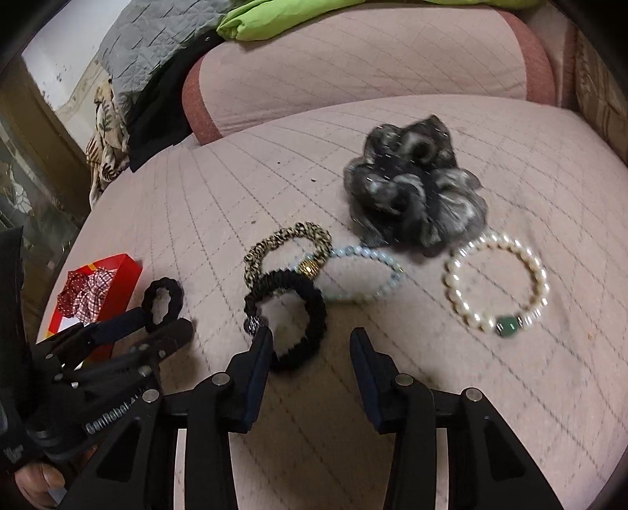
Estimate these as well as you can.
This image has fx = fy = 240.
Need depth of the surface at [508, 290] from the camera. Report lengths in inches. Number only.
4.0
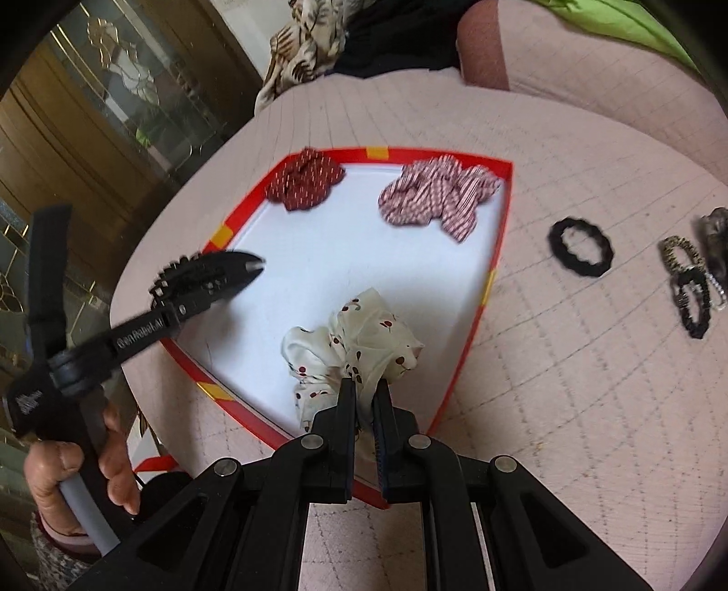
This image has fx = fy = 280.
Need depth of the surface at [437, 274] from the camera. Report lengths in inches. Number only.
7.3
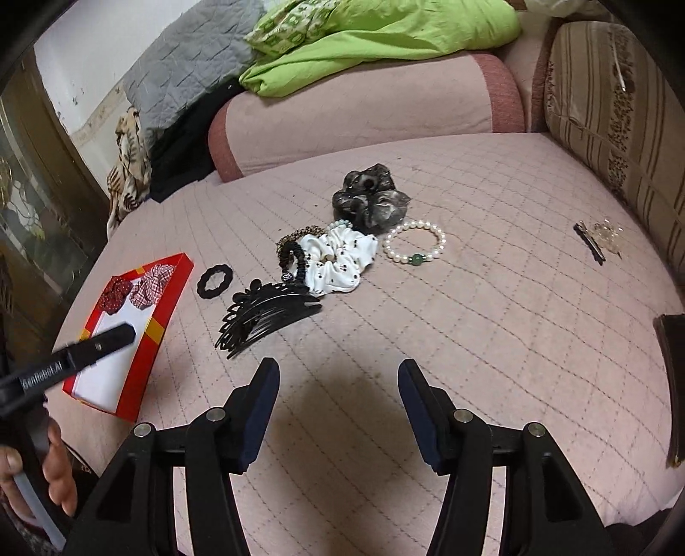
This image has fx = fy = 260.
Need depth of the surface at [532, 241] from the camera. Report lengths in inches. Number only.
9.0
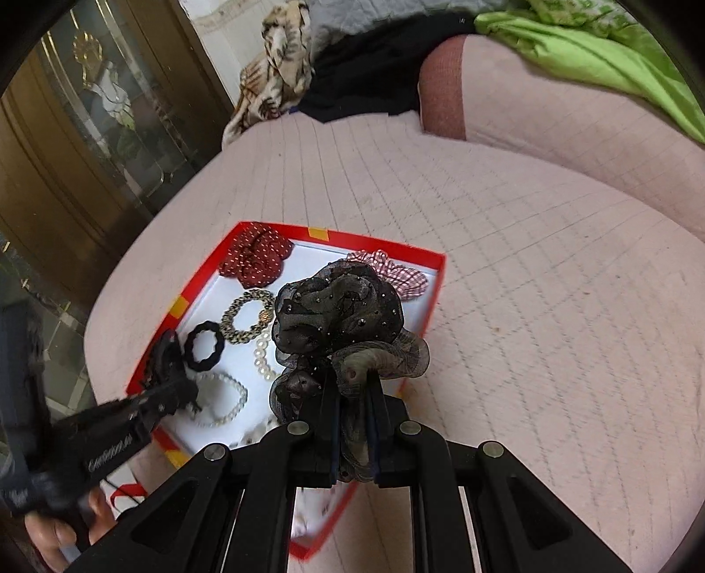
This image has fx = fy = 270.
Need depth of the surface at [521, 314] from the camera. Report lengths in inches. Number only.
8.0
